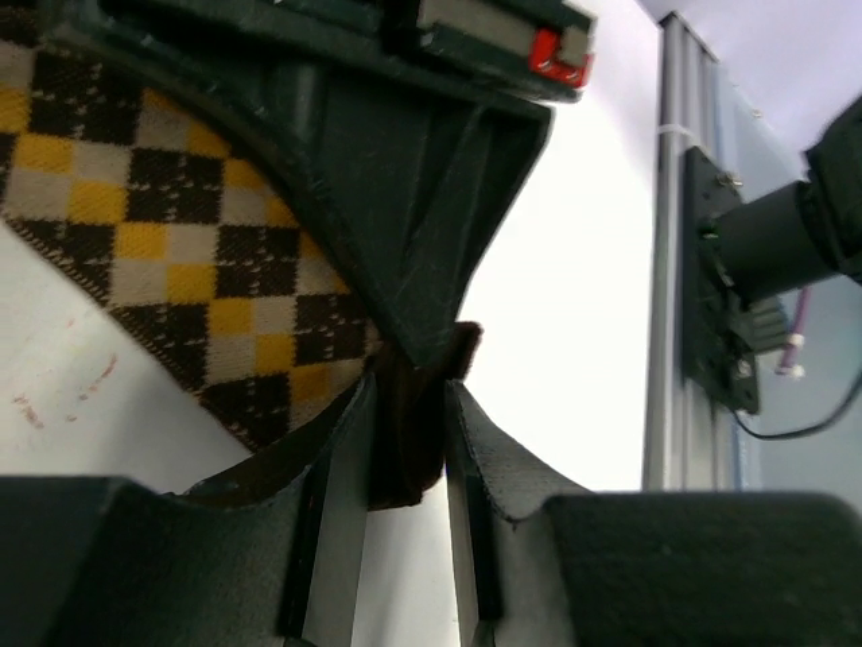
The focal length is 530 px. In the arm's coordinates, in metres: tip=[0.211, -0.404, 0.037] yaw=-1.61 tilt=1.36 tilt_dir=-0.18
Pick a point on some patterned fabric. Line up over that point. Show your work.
Patterned fabric: pixel (121, 188)
Going straight down, the gripper lands at: (402, 392)
Gap right in the image ≈ -0.082 m
Gap up in the image ≈ 0.047 m
Image right, in the arm's axes = (cos(yaw), sin(yaw)) = (cos(-1.61), sin(-1.61)) = (-0.039, -0.999)
Image up, in the arm's axes = (-sin(yaw), cos(yaw)) = (0.999, -0.039)
Move = gap right × image right + gap up × image up = -0.082 × (-0.039, -0.999) + 0.047 × (0.999, -0.039) = (0.050, 0.080) m
New position = tip + move = (0.211, -0.404) + (0.050, 0.080) = (0.261, -0.324) m
Length of the move = √(0.050² + 0.080²) = 0.094 m
Lined up before moving (within 0.02 m)? 0.094 ≥ 0.02, so no
